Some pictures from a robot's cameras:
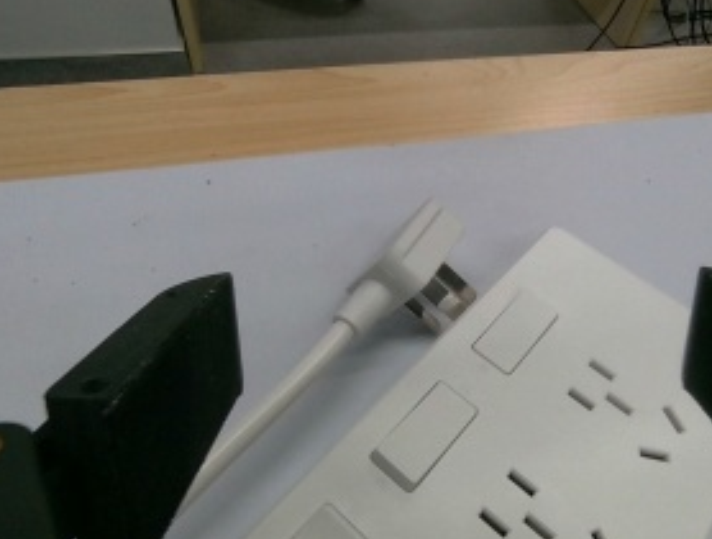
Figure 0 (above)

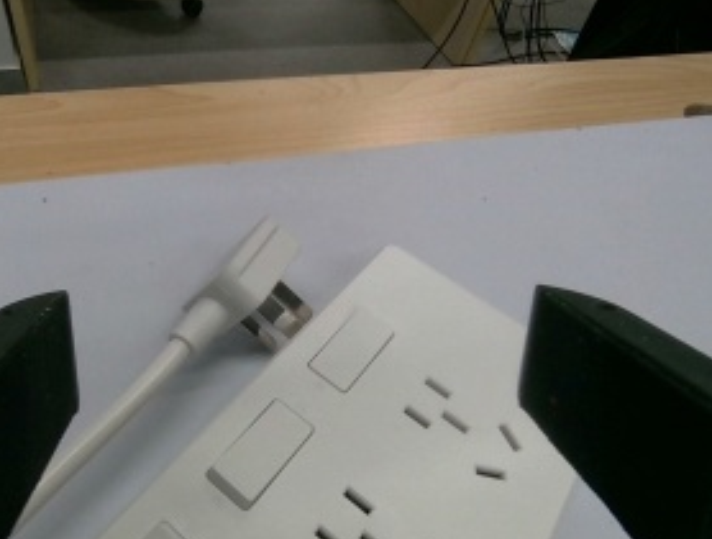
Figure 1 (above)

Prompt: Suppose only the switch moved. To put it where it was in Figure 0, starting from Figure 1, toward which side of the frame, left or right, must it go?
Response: Right

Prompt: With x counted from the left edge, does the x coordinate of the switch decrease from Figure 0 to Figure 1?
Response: Yes

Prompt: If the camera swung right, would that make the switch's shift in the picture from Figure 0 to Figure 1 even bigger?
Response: Yes

